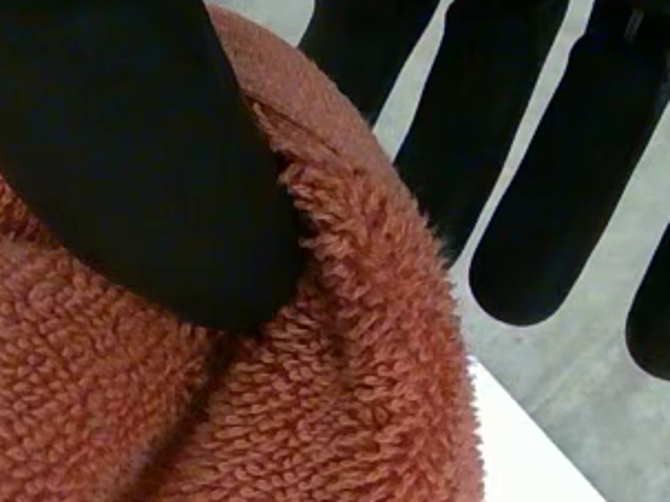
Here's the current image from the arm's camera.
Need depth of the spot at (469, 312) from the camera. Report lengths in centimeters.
I'd say 75.6 cm.
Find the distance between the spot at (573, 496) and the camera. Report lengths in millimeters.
It's roughly 635 mm from the lens.
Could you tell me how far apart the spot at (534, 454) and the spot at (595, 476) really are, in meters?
I get 0.060 m.
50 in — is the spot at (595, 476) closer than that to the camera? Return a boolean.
True
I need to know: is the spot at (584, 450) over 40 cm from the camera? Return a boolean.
True
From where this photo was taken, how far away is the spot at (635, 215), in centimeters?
About 67.9 cm.
